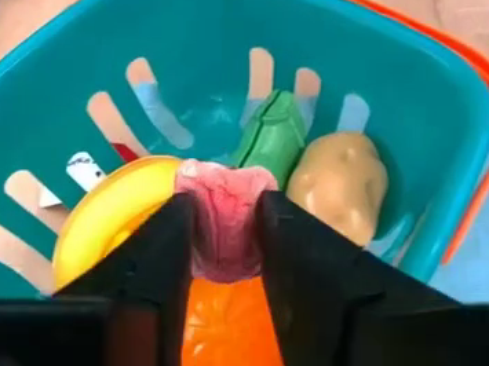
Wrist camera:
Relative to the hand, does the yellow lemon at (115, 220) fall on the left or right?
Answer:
left
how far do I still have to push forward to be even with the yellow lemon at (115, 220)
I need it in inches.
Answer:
about 3.3 in
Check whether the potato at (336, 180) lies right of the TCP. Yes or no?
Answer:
yes
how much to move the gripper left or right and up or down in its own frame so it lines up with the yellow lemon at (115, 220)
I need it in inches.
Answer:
left by 1.7 in, then down by 2.1 in
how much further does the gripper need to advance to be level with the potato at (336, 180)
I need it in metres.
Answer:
about 0.078 m
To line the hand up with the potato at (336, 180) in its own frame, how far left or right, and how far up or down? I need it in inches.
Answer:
right by 2.1 in, then down by 1.1 in
